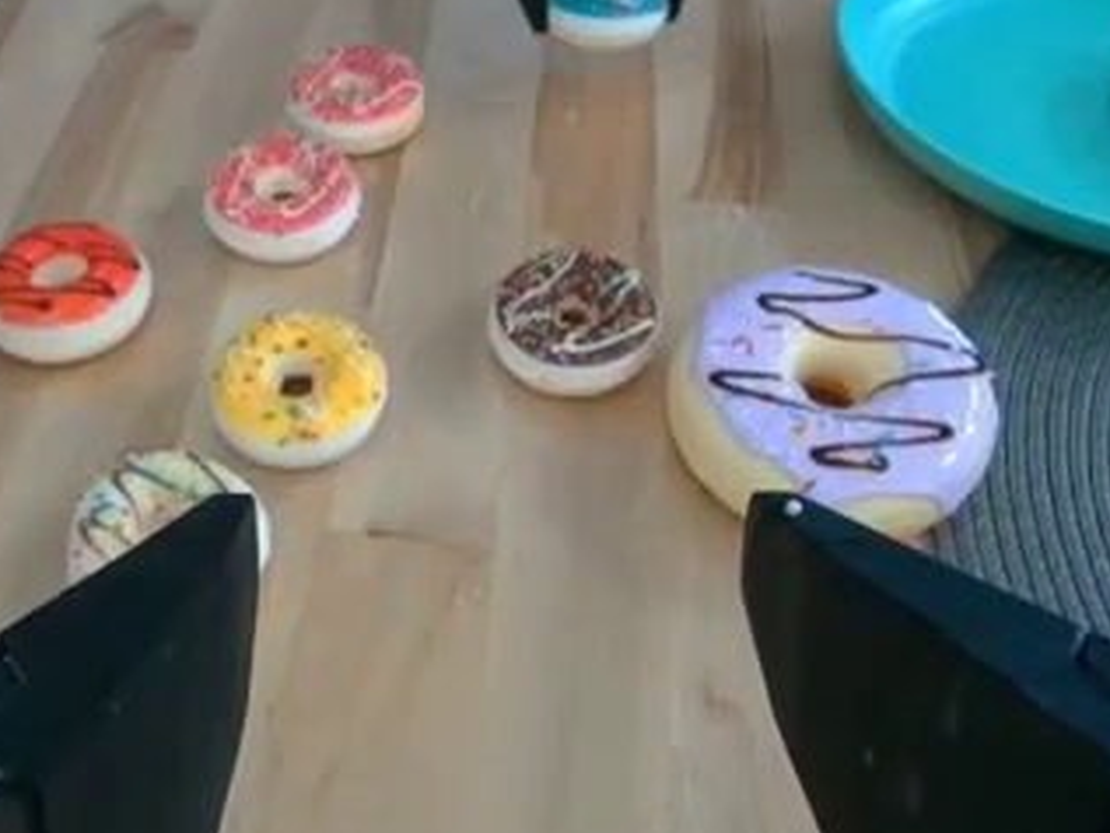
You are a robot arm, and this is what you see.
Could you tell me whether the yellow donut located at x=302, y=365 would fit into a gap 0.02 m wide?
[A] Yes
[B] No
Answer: B
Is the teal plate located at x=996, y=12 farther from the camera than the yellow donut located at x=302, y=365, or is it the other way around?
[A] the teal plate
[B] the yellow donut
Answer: A
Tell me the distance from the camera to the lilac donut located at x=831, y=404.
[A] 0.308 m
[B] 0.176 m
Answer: A
